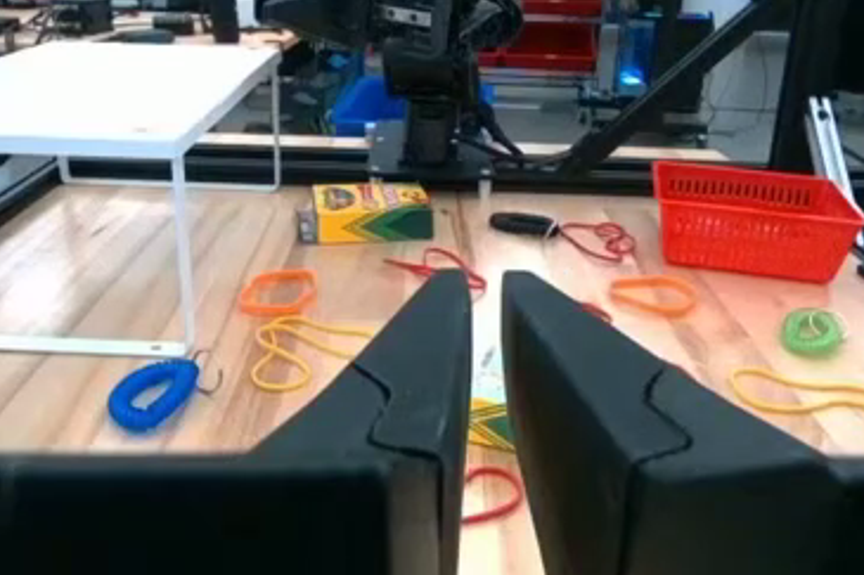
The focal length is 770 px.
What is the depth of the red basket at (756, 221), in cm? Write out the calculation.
True span ≈ 14.1 cm
Edges: (660, 210), (855, 234)
Span in pixels = √((855 − 660)² + (234 − 210)²) = 196 px
Distance from the camera = focal length × true span ÷ span in pixels = 770 × 14.1 ÷ 196 = 55.4 cm
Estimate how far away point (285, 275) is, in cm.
56.6
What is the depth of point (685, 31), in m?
3.780
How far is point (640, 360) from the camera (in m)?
0.076
